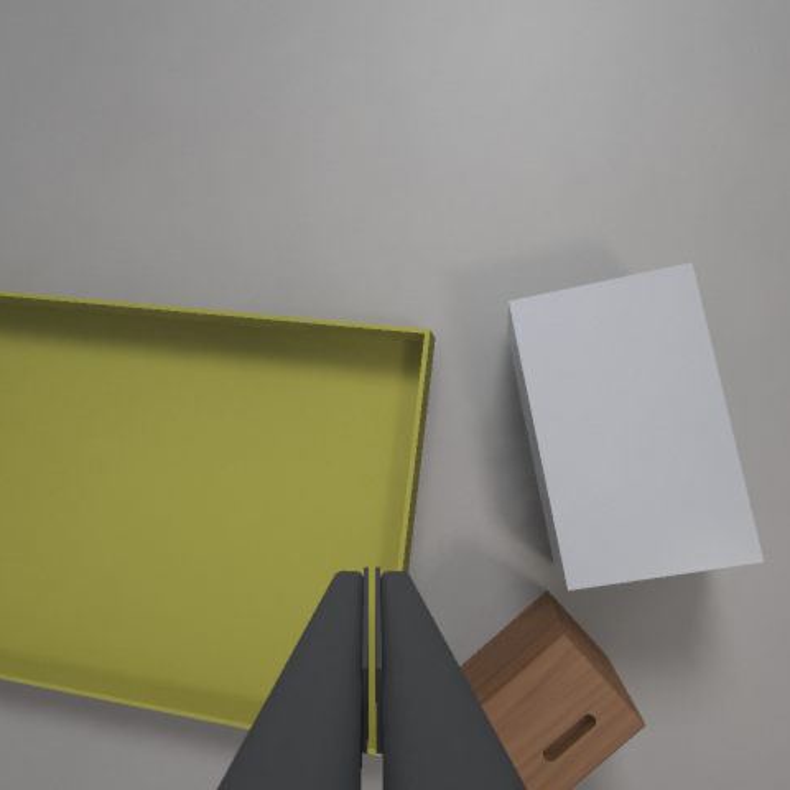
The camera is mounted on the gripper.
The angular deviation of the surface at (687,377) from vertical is 90°.
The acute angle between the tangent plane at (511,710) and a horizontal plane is 0°.
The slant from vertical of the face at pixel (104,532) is 90°.
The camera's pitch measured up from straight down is 10°.
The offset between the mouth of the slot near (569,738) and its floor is 0.5 cm.
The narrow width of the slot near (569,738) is 0.4 cm.
